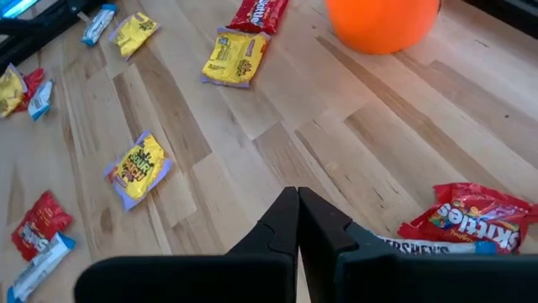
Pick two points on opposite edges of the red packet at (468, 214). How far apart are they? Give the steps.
Actual size ~ 4.7 cm
Edge pixels: (465, 242), (473, 183)
Size in the image = sqrt((473 - 465)**2 + (242 - 183)**2) = 60 px
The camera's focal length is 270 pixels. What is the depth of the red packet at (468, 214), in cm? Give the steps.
Distance = focal length * actual size / size in the image = 270 * 4.7 / 60 = 21.1 cm
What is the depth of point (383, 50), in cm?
29.0
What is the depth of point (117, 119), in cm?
38.7
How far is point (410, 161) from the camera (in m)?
0.244
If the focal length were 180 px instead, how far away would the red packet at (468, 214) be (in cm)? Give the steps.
Distance = focal length * actual size / size in the image = 180 * 4.7 / 60 = 14.1 cm
